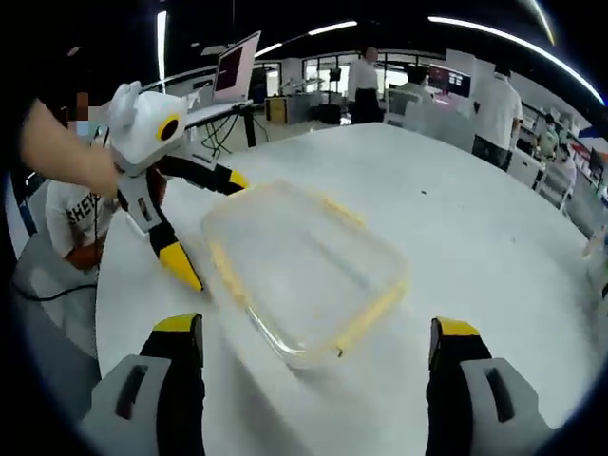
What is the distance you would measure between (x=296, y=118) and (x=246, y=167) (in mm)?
4548

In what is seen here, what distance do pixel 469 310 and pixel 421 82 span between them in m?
2.699

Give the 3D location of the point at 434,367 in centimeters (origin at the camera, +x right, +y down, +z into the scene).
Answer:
(5.6, 6.2, 6.3)

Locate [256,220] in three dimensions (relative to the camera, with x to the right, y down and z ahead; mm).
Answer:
(-81, -15, 289)

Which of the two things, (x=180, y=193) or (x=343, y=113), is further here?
(x=343, y=113)

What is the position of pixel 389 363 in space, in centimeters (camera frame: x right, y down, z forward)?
(6.7, 11.3, 13.5)

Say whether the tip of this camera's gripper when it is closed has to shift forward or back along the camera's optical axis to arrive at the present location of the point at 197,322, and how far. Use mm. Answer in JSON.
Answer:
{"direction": "back", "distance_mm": 40}

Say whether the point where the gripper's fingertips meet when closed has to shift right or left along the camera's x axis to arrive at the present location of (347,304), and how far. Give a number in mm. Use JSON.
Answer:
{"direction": "right", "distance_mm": 24}

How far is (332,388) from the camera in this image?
12.3 centimetres

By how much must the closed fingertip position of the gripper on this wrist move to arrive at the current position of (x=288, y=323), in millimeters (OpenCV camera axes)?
(-32, 30, 44)

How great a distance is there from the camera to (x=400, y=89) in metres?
1.742

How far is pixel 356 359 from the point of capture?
14.2cm

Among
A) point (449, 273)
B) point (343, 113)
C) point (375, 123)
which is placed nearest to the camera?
point (449, 273)

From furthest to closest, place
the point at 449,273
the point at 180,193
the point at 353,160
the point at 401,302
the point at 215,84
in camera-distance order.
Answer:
the point at 215,84 > the point at 353,160 > the point at 180,193 > the point at 449,273 > the point at 401,302

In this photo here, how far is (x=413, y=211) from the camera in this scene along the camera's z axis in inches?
11.85

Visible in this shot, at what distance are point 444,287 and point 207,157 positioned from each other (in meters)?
0.322

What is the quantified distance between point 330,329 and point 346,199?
219 mm

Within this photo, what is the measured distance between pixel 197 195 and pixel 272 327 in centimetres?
33.0

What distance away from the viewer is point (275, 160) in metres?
0.485

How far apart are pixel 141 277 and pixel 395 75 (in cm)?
544.6

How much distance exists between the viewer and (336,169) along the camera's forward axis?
1.396 feet

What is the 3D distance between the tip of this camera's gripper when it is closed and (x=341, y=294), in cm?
7.0

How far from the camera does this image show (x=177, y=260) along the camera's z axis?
0.143m

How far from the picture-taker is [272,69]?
418.7cm

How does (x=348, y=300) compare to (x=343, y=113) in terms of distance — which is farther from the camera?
(x=343, y=113)

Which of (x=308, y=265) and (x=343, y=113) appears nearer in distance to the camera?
(x=308, y=265)

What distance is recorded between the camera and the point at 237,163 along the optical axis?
0.489 meters
